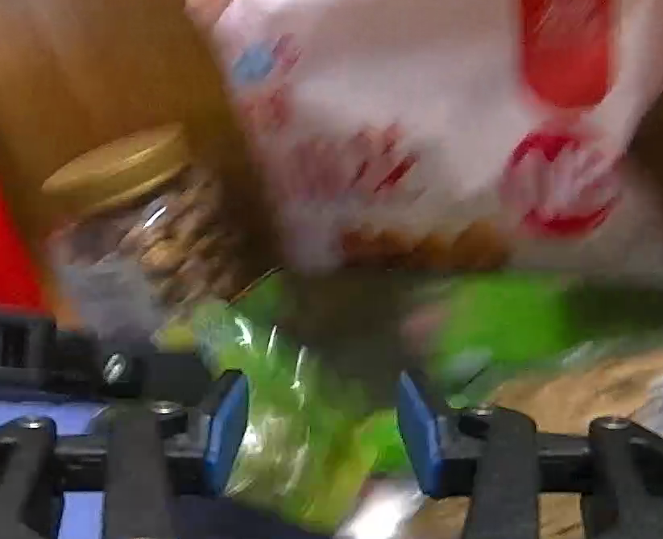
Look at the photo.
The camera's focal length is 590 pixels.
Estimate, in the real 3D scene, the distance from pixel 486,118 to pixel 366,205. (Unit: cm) About 6.5cm apart.
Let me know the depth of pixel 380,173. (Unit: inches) Close to 9.8in.
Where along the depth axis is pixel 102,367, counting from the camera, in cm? That's 14.4cm.
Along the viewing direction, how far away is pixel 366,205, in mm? About 258mm from the camera.
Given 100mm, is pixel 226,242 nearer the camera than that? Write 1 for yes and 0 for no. 0
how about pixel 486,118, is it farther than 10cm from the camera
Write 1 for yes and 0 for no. 1
